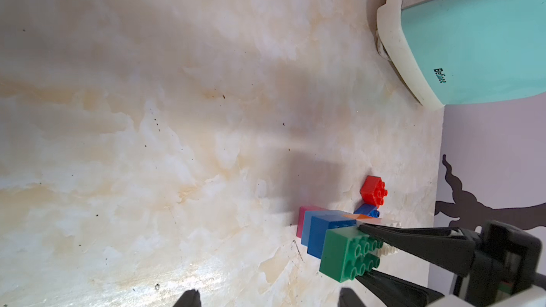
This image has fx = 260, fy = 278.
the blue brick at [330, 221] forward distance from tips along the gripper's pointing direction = 12 cm
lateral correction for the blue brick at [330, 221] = right by 6 cm
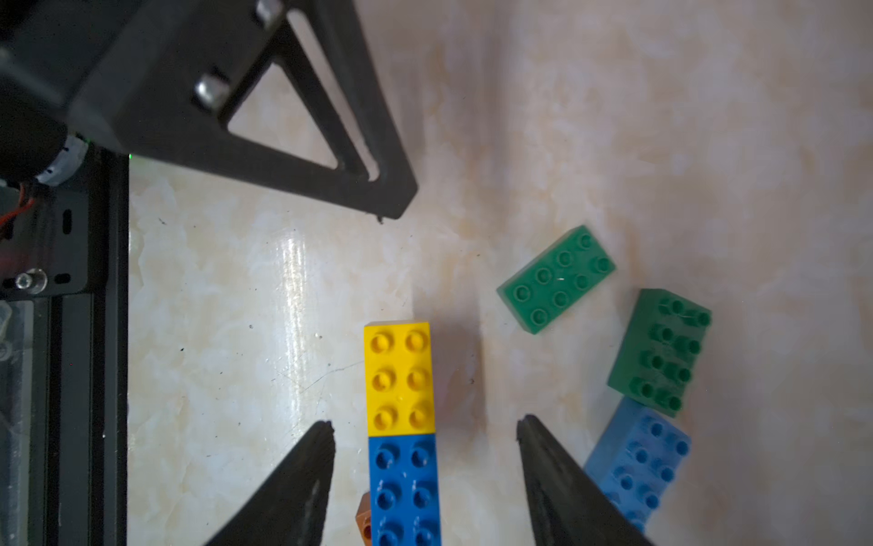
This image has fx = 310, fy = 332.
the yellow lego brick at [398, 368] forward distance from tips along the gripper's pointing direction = 5 cm
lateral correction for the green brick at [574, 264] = right by 9 cm
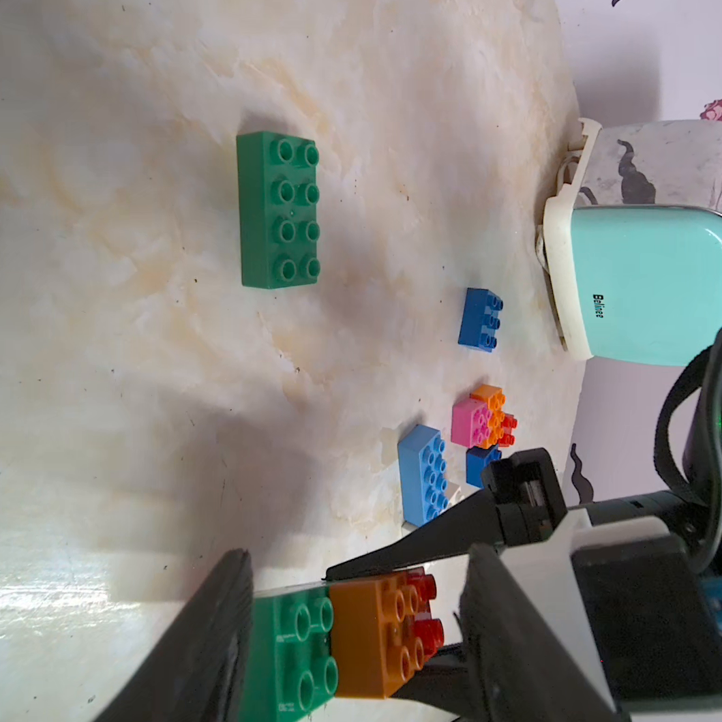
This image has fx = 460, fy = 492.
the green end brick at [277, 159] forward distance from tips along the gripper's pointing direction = 14 cm
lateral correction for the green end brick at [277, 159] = left by 3 cm
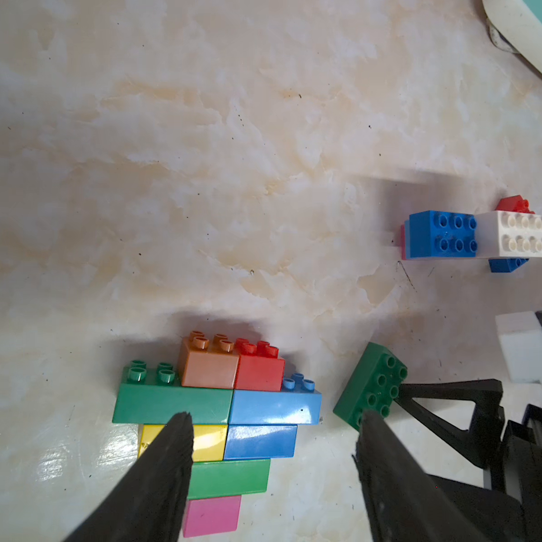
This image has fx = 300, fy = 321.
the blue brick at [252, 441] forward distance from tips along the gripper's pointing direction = 5 cm
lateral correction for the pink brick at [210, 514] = left by 3 cm
